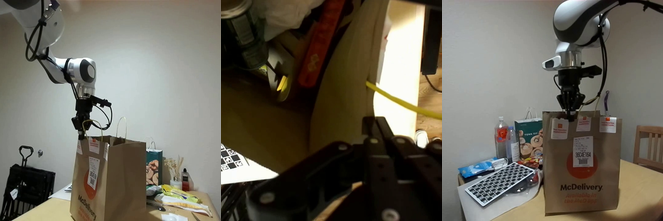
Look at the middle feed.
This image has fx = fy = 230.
**Question:** Measure how far the dark cylinder at column 243, row 33 and the point at column 245, row 173 are from each other.
**Answer:** About 43.9 centimetres.

**Question:** Which one is deeper in the image, the point at column 305, row 37 or the point at column 245, row 173?
**Answer:** The point at column 245, row 173.

**Question:** At what distance from the camera does the dark cylinder at column 243, row 33 appear?
**Answer:** About 27.5 centimetres.

**Question:** Of the point at column 233, row 184 and the point at column 392, row 118, which one is farther from the camera?
**Answer:** The point at column 233, row 184.

